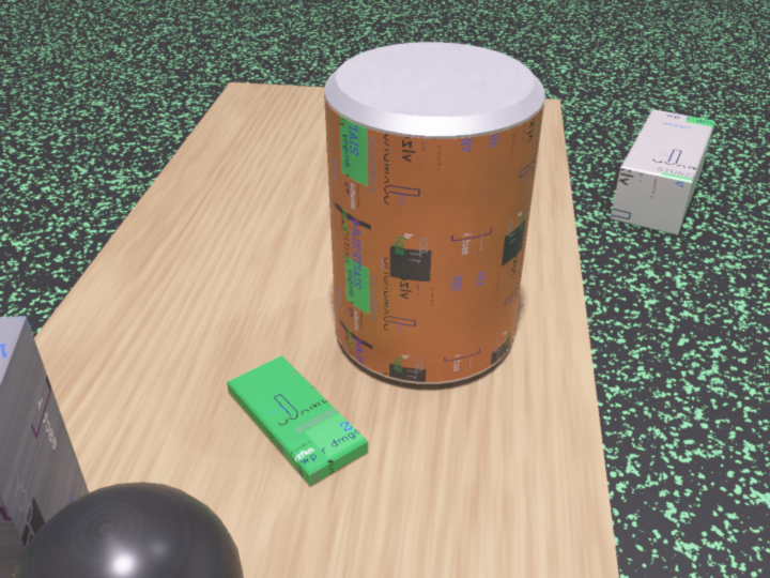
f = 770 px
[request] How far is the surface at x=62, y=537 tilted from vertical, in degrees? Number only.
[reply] 67
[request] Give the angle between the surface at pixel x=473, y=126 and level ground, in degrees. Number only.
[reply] 45
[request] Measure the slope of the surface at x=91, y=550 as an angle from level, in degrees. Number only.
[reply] 10
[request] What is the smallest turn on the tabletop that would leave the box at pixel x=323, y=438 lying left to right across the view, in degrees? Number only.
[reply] 52
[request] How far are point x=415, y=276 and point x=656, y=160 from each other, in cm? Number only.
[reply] 18.3
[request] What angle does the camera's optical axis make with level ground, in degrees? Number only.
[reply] 37
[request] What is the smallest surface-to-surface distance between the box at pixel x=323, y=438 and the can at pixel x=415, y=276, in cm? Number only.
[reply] 2.2
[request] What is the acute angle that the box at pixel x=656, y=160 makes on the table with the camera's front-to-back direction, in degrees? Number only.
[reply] 27
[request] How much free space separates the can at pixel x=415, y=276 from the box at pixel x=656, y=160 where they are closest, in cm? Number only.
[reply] 9.6
